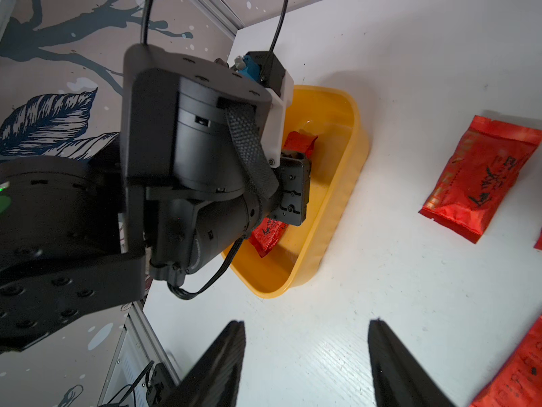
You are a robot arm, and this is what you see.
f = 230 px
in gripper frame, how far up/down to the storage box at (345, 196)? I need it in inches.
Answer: down: 1.4 inches
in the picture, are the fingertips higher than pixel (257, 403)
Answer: yes
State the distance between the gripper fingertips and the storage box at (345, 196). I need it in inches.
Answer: 8.0 inches
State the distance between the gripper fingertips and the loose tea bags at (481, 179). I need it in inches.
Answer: 8.1 inches
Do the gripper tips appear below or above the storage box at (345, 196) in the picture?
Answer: below
